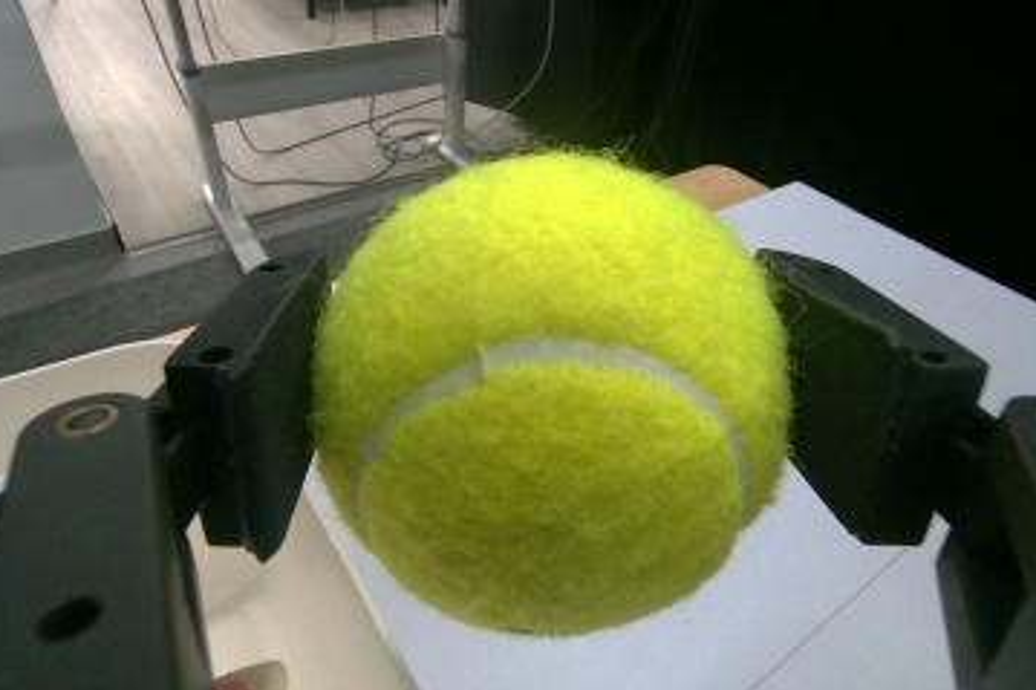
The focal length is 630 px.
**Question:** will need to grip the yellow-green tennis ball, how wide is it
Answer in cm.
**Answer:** around 6.7 cm

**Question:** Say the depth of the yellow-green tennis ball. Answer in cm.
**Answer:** around 7.2 cm

